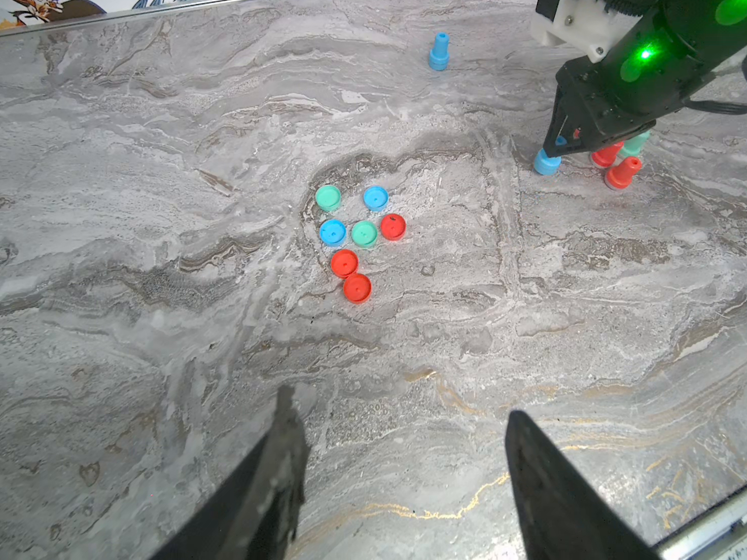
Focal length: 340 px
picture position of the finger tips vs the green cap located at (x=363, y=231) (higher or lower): Lower.
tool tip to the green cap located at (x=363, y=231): 0.26 meters.
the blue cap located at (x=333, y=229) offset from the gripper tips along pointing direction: 0.25 meters.
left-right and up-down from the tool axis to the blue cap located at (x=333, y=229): 0.07 meters to the left, then 0.06 meters down.
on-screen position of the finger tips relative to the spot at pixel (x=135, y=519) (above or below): Above.
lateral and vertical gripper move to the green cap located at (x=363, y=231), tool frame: 0.04 meters to the left, then 0.06 meters down.
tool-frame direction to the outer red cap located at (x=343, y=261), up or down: Down.
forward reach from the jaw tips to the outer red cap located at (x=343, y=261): 0.22 meters.
